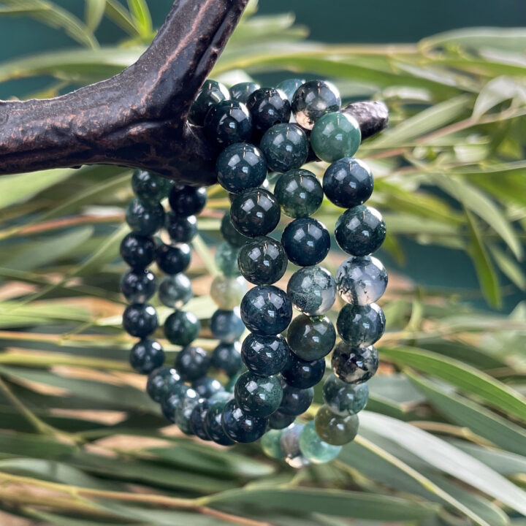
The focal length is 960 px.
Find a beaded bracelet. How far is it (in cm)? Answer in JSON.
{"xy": [264, 263], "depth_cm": 15.2}
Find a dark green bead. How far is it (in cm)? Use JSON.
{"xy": [360, 230], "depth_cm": 15.2}
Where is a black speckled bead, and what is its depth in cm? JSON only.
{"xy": [306, 241], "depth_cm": 15.3}
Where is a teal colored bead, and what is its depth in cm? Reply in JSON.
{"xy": [335, 136], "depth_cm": 15.2}
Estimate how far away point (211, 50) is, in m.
0.144
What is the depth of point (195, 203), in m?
0.178
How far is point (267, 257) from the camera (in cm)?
15.2
